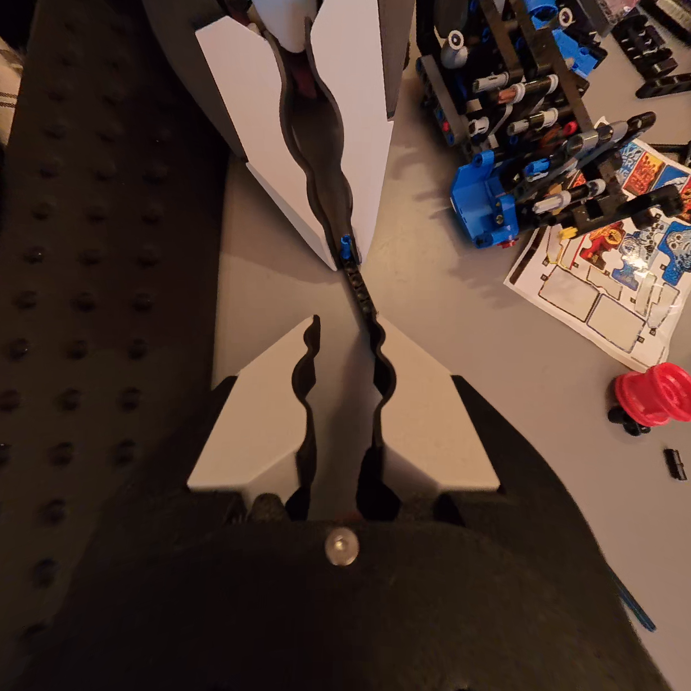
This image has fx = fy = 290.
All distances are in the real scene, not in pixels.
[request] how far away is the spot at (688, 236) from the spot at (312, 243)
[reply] About 24.5 centimetres
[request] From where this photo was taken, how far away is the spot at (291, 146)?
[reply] About 12.4 centimetres
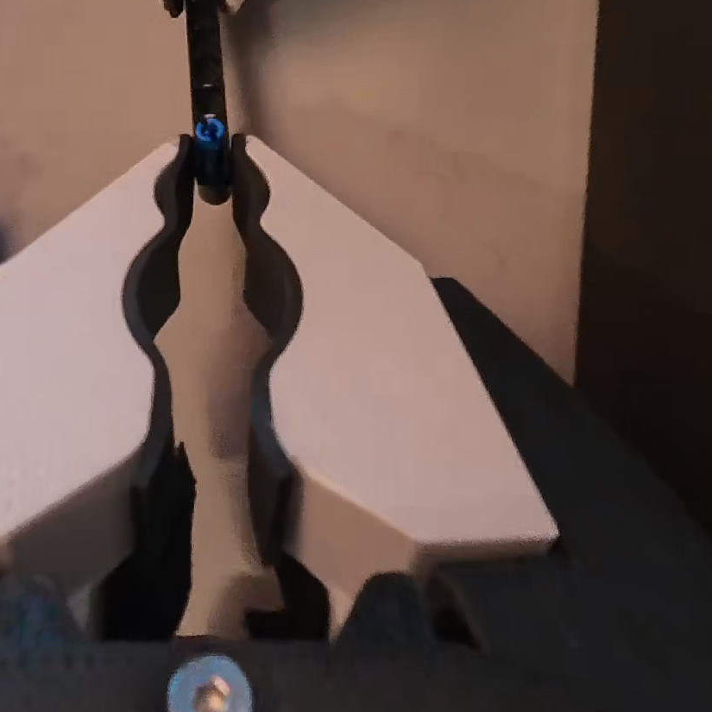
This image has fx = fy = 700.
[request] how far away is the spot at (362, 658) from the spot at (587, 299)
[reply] About 9.2 centimetres
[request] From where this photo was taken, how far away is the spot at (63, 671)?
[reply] About 5.3 centimetres
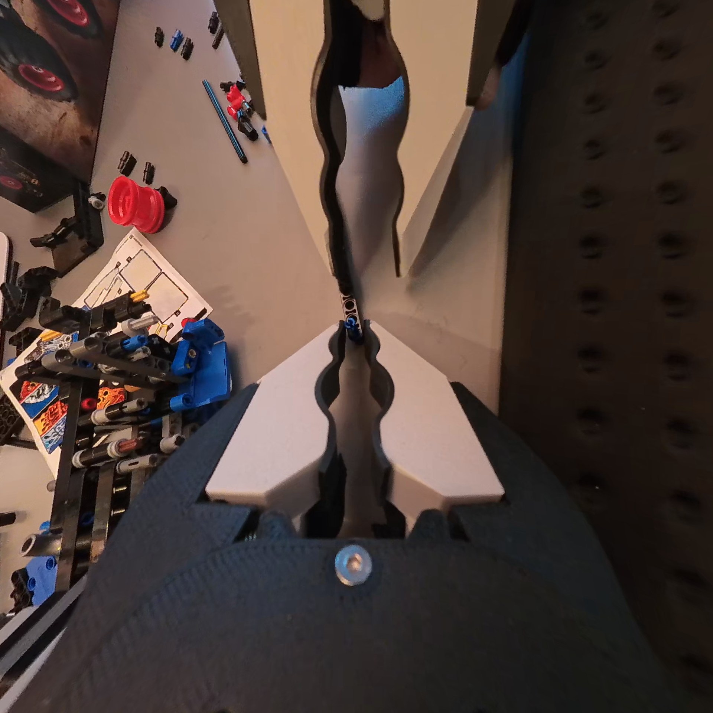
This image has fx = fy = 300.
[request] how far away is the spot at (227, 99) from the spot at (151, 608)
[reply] About 29.9 centimetres
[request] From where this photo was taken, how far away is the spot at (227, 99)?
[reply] About 22.4 centimetres
